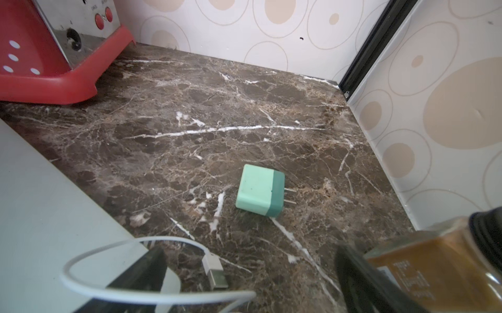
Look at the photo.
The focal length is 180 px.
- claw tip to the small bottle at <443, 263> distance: 4.9 in
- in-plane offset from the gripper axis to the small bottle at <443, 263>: right 4.8 in, down 0.8 in
